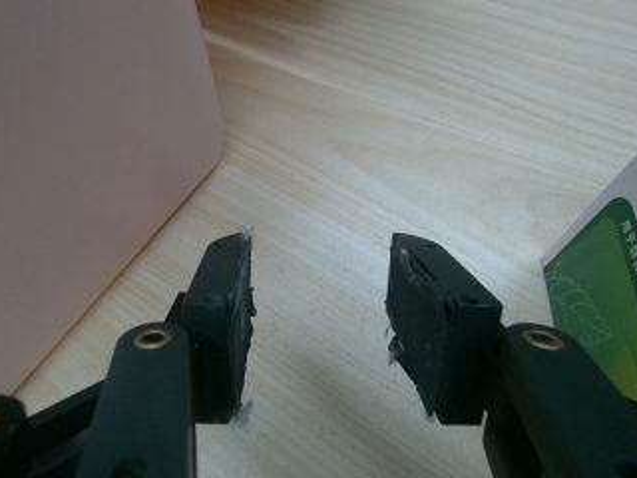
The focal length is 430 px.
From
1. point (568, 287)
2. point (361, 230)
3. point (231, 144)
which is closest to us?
point (568, 287)

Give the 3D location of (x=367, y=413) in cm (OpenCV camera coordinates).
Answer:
(1.4, 5.2, 13.1)

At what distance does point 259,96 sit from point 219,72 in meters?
0.027

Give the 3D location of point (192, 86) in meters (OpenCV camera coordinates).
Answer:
(-0.041, -0.050, 0.138)

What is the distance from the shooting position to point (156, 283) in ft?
0.499

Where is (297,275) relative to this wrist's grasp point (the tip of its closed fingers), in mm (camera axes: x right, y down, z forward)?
(-7, 7, 41)

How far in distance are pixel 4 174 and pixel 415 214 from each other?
0.426ft

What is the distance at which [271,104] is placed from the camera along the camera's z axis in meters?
0.194

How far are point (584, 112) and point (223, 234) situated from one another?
0.157m

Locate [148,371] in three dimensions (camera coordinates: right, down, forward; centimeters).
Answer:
(-2.4, 1.9, 6.0)

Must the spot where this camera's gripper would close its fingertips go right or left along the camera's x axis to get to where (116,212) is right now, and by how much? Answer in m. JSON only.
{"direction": "left", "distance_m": 0.064}

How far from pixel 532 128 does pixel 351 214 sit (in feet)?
0.281

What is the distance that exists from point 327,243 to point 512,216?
0.068 metres

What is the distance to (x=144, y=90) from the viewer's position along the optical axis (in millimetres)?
121

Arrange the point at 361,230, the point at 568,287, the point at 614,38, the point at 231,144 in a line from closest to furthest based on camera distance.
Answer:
the point at 568,287, the point at 361,230, the point at 231,144, the point at 614,38

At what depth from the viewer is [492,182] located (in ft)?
0.564

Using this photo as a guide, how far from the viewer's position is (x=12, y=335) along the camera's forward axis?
0.119 meters

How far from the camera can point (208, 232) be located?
16.2 cm

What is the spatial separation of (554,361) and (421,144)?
0.422 feet

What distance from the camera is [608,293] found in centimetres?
11.6

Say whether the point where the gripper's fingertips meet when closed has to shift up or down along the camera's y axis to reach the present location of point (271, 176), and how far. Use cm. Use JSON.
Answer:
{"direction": "up", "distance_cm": 3.2}

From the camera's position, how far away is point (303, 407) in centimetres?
13.2

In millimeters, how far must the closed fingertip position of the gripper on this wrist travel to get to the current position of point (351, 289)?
41

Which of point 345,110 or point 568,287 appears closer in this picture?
point 568,287

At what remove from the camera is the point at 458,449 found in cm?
12.7

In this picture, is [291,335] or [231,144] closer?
[291,335]

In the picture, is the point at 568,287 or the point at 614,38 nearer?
the point at 568,287
